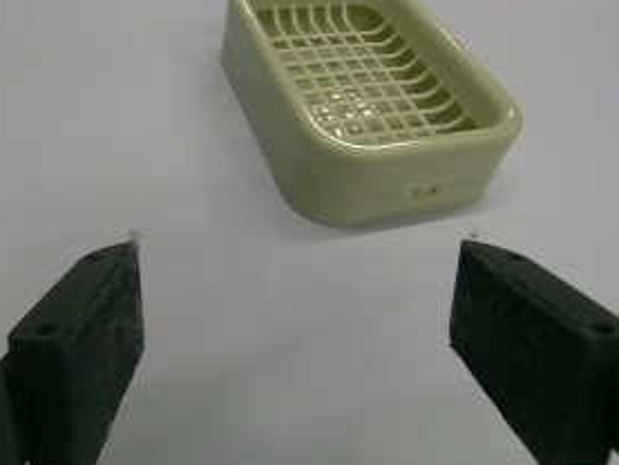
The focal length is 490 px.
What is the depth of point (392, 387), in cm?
13.9
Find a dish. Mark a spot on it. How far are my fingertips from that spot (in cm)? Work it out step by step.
Where the fingertips would meet: pixel (289, 278), depth ≈ 11.4 cm
Dish: pixel (367, 101), depth ≈ 19.2 cm
Forward = object depth - fingertip depth = 19.2 - 11.4 = 7.8 cm
Right of the fingertips ≈ 3.8 cm
Down from the fingertips ≈ -6.5 cm
Straight-line distance = sqrt(forward^2 + right^2 + down^2) = sqrt(7.8^2 + 3.8^2 + (-6.5)^2) = 10.8 cm
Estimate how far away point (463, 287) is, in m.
0.098
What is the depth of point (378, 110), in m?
0.189
